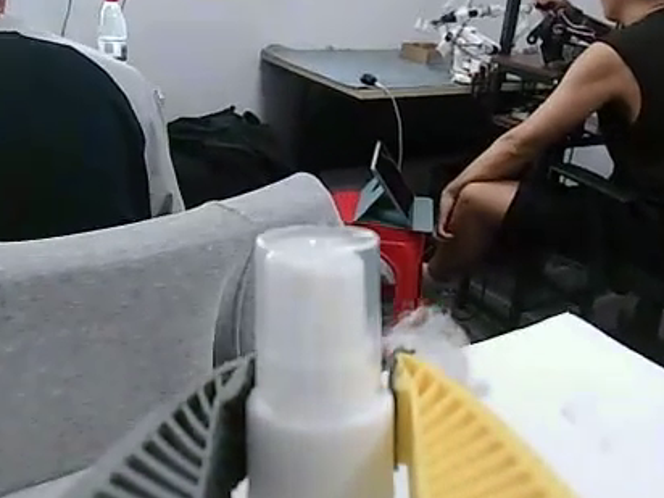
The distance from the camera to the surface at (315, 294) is 11.1 cm.
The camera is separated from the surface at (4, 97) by 70.8 cm.
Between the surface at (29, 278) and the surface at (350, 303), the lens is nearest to the surface at (350, 303).
